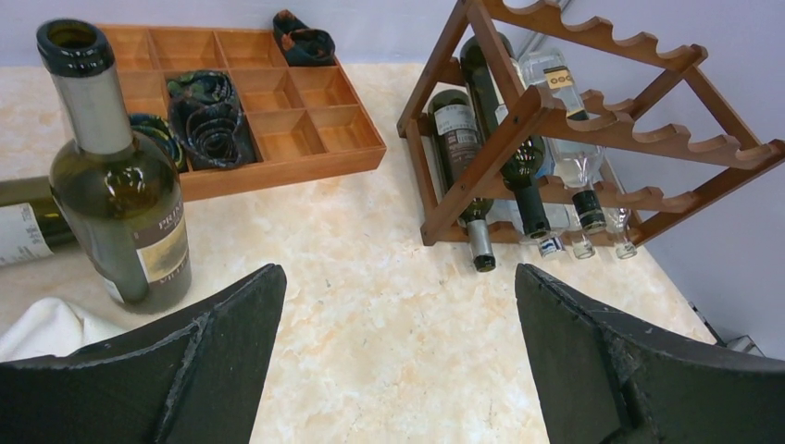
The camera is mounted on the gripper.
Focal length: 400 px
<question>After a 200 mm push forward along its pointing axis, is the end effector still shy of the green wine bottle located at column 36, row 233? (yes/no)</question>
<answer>No</answer>
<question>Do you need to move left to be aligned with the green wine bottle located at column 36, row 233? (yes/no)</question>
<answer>Yes</answer>
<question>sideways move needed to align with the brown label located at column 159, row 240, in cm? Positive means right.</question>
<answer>-17.8</answer>
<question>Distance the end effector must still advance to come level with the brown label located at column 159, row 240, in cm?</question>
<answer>9.8</answer>
